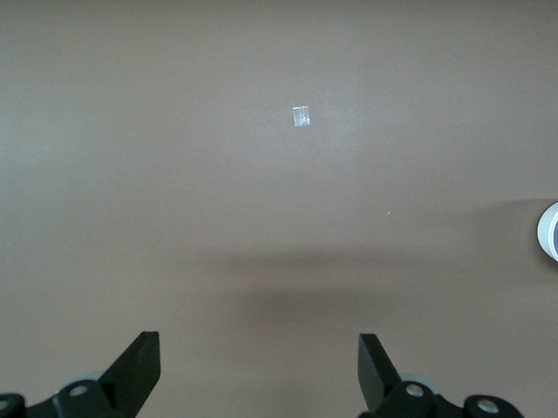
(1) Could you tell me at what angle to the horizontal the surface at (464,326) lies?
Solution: 0°
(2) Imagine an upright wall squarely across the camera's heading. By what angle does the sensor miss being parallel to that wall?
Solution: 82°
